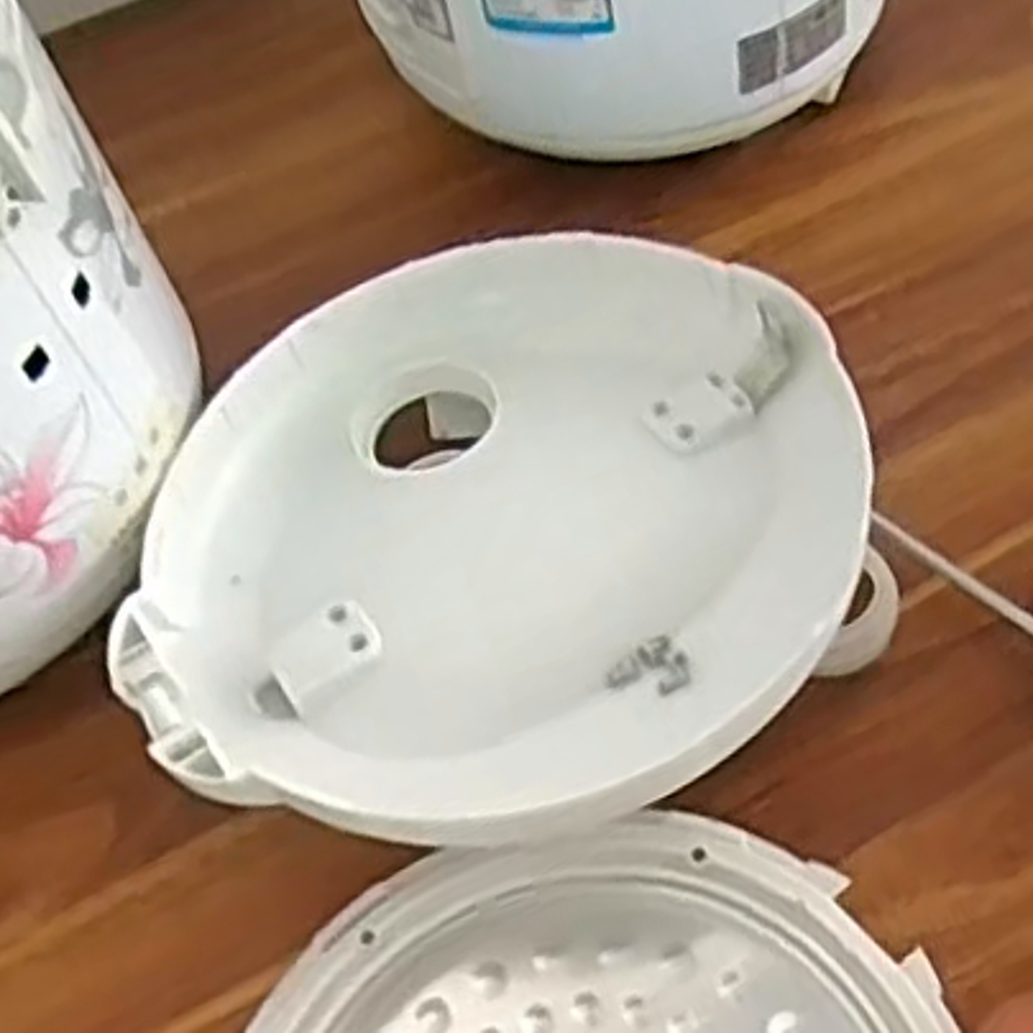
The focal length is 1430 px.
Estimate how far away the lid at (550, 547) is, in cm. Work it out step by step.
Edge pixels: (109, 623), (894, 618)
Real span ≈ 24.0 cm
Span in the image = √((894 − 109)² + (623 − 618)²) = 785 px
Depth = focal length × real span ÷ span in the image = 1430 × 24.0 ÷ 785 = 43.7 cm
